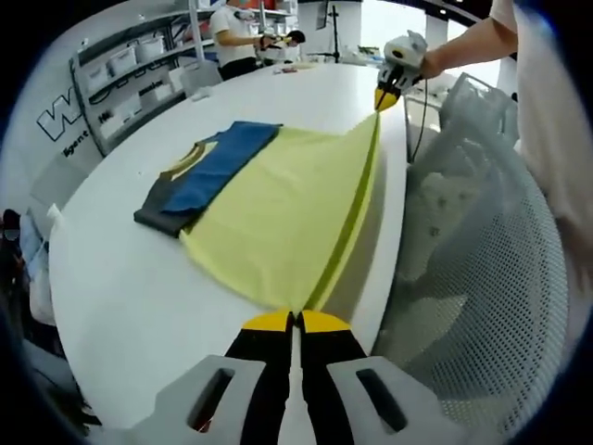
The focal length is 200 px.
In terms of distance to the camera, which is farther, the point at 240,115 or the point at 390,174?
the point at 240,115

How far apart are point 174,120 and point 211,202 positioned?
65.2cm

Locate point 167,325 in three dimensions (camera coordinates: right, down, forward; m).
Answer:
(-0.159, 0.124, 0.172)

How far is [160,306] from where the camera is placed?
0.186 m

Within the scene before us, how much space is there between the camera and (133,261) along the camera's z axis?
225 millimetres

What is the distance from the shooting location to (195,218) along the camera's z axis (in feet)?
0.879

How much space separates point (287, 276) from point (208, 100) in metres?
0.923

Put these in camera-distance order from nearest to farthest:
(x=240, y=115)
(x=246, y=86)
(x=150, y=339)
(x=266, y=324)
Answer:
(x=266, y=324) < (x=150, y=339) < (x=240, y=115) < (x=246, y=86)

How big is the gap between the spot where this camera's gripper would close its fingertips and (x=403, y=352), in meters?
0.121

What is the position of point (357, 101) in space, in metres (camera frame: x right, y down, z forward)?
(0.195, -0.412, 0.564)

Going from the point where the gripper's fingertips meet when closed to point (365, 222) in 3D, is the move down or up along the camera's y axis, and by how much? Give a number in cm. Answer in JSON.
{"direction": "up", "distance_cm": 5.1}

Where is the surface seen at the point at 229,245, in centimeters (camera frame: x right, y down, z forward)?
(-9.1, 2.9, 24.0)

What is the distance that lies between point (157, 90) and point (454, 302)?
2662 mm

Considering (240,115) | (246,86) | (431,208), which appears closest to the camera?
(431,208)

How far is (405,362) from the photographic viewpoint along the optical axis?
4.90 inches

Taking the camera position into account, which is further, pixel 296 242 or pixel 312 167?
pixel 312 167

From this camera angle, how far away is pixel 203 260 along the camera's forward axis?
224 millimetres

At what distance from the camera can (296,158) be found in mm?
349

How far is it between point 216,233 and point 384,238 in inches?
8.84

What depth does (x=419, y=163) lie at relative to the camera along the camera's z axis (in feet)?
1.009

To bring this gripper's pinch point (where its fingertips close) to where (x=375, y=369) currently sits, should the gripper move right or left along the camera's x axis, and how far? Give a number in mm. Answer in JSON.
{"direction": "right", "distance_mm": 29}

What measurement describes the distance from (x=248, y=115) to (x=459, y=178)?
550 millimetres

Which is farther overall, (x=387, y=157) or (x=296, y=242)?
(x=387, y=157)

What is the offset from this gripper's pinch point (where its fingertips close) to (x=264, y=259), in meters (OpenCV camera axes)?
(-0.040, -0.007, 0.103)

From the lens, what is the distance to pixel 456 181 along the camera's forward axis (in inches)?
7.73

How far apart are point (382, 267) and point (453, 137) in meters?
0.228

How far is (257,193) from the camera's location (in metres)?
0.295
